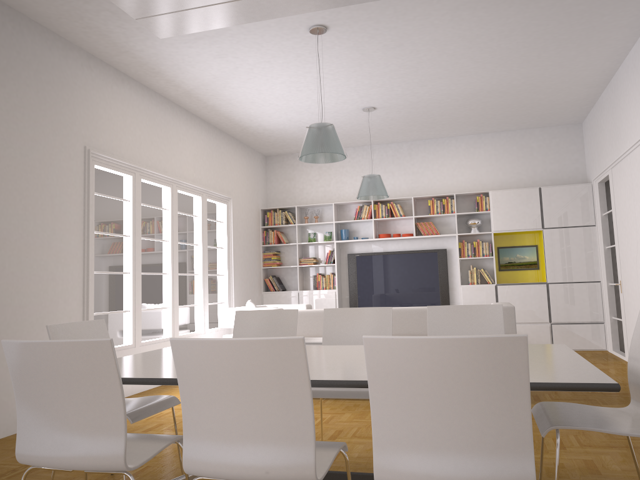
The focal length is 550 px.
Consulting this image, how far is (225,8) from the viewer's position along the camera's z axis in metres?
4.44

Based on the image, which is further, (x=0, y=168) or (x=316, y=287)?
(x=316, y=287)

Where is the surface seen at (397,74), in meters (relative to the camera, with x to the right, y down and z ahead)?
(0.90, -1.79, 6.44)

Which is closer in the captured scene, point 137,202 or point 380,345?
point 380,345

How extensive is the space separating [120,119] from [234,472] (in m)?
5.01

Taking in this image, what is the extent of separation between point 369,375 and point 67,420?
113 centimetres

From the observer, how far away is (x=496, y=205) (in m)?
8.67

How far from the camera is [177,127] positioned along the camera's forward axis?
7.17 meters

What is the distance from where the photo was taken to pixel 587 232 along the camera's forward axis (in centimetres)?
827

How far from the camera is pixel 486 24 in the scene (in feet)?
17.3

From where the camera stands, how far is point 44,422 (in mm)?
2032

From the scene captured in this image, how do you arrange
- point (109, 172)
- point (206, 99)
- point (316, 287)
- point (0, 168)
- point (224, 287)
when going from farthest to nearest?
1. point (316, 287)
2. point (224, 287)
3. point (206, 99)
4. point (109, 172)
5. point (0, 168)

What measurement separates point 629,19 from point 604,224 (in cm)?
344

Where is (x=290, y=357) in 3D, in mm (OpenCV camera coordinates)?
(-94, 408, 1749)

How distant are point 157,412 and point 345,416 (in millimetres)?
2019

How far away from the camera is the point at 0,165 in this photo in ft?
14.6

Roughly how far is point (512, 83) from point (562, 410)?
17.3 ft

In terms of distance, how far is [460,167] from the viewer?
9246 millimetres

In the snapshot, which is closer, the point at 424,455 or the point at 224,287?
the point at 424,455

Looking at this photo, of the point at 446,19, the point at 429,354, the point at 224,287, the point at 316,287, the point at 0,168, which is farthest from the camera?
the point at 316,287

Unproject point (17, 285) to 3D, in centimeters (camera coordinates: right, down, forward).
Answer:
(-247, 47, 453)

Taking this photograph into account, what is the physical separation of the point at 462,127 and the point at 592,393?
188 inches

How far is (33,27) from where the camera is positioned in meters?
4.87
